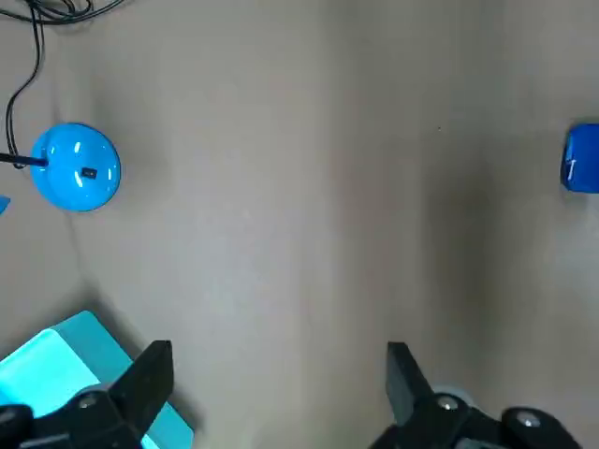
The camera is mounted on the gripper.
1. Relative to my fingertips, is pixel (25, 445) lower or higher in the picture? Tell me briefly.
Pixel (25, 445) is lower in the picture.
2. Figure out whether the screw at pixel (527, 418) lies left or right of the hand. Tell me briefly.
Going by the photo, right.
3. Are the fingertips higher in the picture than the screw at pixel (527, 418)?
Yes.
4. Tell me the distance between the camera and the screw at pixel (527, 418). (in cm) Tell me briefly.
8.8 centimeters from the camera.
